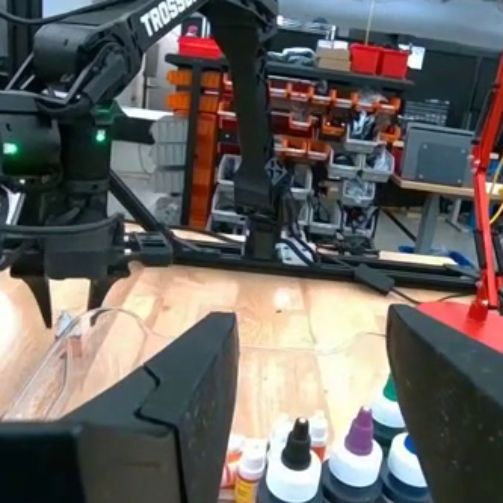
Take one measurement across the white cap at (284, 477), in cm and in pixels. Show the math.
Actual span ~ 2.7 cm
Edges: (266, 477), (319, 477)
Span in the image = 319 - 266 = 53 px
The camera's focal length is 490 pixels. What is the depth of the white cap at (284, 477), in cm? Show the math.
Distance from the camera = focal length * actual span / span in the image = 490 * 2.7 / 53 = 25.0 cm
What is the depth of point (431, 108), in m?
3.48
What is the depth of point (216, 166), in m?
2.57
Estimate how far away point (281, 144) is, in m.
2.29
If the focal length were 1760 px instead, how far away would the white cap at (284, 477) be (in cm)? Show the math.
Distance from the camera = focal length * actual span / span in the image = 1760 * 2.7 / 53 = 89.7 cm
